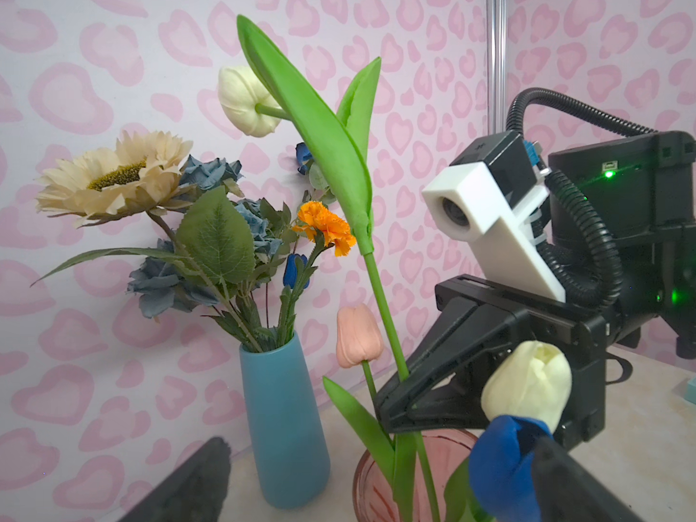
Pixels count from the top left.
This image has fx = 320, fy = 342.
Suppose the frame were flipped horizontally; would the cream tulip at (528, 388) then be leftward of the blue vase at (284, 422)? Yes.
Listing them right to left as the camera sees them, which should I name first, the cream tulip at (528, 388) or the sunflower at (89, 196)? The cream tulip.
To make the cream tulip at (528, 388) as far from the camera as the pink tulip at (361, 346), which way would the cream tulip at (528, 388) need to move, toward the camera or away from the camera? Away from the camera.
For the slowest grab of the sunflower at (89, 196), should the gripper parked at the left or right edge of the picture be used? Right.
